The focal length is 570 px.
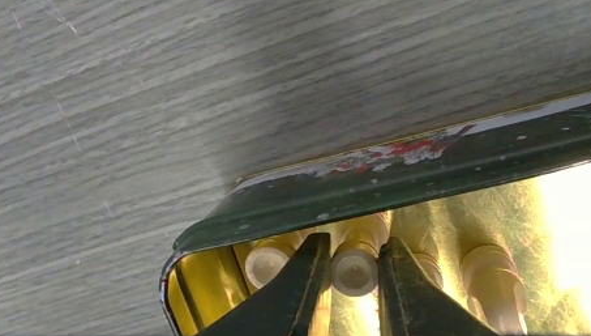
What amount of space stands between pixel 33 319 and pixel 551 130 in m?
0.184

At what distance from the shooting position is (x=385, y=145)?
164 millimetres

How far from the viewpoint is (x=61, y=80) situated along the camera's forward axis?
0.182 meters

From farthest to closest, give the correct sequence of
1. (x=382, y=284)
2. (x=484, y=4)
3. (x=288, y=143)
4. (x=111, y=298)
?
(x=111, y=298) → (x=288, y=143) → (x=484, y=4) → (x=382, y=284)

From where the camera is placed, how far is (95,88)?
0.181 m

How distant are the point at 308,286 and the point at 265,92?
0.270 ft

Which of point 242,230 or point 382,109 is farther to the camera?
point 382,109

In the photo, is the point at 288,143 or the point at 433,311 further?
the point at 288,143

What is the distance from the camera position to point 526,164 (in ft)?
0.368

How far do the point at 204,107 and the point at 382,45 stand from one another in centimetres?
5.7

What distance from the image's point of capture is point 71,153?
0.189 meters

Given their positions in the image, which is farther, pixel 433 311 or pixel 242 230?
pixel 242 230

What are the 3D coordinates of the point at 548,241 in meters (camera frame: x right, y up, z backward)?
(0.078, -0.022, -0.165)

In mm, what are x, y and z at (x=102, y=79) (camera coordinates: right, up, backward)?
(-58, 27, -180)

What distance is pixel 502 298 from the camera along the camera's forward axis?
14.3 centimetres

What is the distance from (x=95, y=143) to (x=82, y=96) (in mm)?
15

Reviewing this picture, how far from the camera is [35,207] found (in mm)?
197

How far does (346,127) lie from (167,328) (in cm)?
9.5

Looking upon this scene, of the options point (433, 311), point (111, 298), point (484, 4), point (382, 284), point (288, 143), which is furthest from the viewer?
point (111, 298)

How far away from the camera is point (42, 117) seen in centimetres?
18.7

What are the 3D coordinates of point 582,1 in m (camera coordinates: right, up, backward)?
(0.079, 0.046, -0.148)

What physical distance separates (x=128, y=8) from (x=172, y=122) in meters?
0.035

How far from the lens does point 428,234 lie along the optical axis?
0.561 ft
